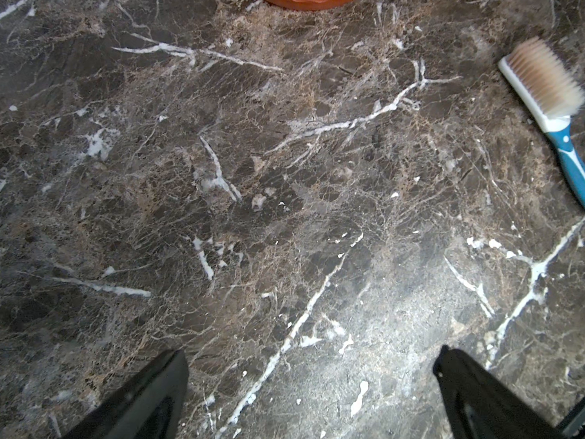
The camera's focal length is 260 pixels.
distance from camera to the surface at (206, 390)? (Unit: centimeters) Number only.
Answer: 24.1
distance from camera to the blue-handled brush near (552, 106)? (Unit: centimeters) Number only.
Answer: 24.4
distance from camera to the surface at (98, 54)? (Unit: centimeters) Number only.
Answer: 27.4
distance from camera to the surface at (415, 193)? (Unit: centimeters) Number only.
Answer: 26.1
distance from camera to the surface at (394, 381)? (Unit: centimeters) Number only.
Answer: 24.2
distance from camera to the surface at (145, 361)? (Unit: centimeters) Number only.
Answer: 24.4
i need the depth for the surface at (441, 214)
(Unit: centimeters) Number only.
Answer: 25.9
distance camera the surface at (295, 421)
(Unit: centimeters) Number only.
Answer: 23.9
